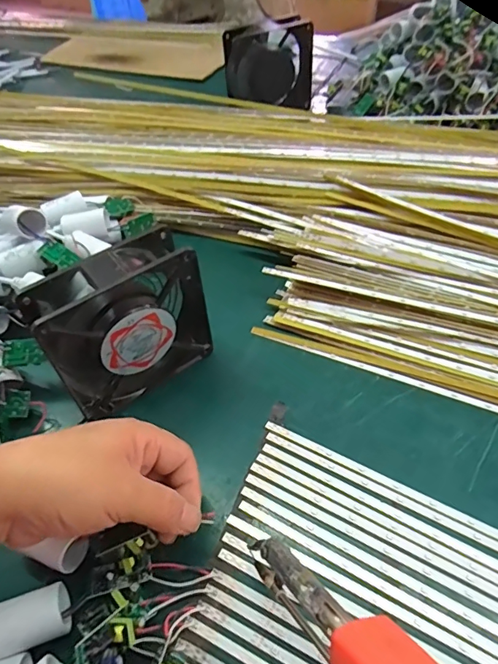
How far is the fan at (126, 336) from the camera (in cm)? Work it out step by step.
Endpoints: (43, 353), (197, 258)
Physical size ~ 13.8 cm
Size in pixels = sqrt((197 - 43)**2 + (353 - 258)**2) = 181 px
Focal length ~ 470 px
Depth = focal length * physical size / size in pixels = 470 * 13.8 / 181 = 35.8 cm
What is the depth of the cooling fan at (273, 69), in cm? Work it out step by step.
Endpoints: (292, 18), (292, 108)
Physical size ~ 13.3 cm
Size in pixels = 108 - 18 = 90 px
Depth = focal length * physical size / size in pixels = 470 * 13.3 / 90 = 69.5 cm
